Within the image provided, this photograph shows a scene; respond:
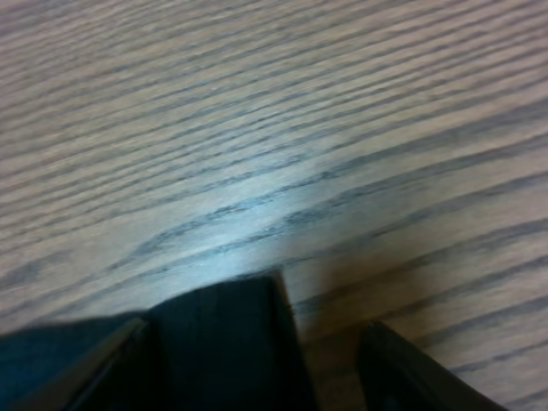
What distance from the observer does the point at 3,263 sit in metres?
0.11

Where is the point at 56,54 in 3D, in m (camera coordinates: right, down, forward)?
(-0.073, -0.051, 0.119)

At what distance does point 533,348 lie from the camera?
98 millimetres

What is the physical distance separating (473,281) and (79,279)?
112 millimetres

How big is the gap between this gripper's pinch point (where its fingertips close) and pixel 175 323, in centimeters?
2.5

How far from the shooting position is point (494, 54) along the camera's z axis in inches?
4.36

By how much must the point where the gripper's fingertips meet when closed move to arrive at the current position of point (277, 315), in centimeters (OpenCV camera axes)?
(0.6, -0.4, 0.8)

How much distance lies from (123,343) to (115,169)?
0.184 ft

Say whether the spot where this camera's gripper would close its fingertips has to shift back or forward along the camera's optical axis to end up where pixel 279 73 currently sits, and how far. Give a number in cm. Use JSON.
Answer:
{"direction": "forward", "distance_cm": 1.9}

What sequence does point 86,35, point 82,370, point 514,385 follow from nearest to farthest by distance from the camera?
point 82,370, point 514,385, point 86,35

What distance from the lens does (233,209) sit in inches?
4.25

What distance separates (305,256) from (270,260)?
0.01m

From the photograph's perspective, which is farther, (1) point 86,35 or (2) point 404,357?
(1) point 86,35

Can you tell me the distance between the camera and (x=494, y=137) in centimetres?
10.7

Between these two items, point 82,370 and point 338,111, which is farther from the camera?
point 338,111

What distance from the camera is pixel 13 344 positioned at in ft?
0.35

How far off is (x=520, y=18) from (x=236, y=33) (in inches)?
3.32

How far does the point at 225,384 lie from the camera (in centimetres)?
10.1

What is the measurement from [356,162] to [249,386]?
0.227ft

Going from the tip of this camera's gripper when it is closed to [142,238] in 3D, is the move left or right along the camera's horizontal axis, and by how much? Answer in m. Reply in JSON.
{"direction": "left", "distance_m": 0.034}

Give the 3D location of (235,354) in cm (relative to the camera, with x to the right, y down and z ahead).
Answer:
(-1.1, 4.1, 10.2)

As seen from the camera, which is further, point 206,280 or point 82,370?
point 206,280

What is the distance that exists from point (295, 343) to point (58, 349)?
0.07 m

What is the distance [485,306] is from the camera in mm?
100

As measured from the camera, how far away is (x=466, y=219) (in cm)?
10.4

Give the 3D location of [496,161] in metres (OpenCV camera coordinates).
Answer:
(0.062, -0.012, 0.106)

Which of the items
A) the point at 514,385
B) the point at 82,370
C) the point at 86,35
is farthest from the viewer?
the point at 86,35
